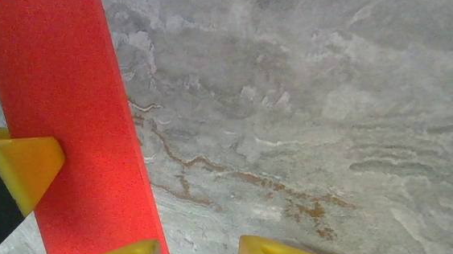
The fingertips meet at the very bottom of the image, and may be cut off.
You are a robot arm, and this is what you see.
For the fingers to line up with the red strip, the hand should shift 3.1 inches left.
The forward offset of the red strip from the gripper's fingertips along the gripper's pointing direction is 3.9 inches.
The up/down offset of the red strip from the tool axis, in the tool frame, is 1.9 inches up.
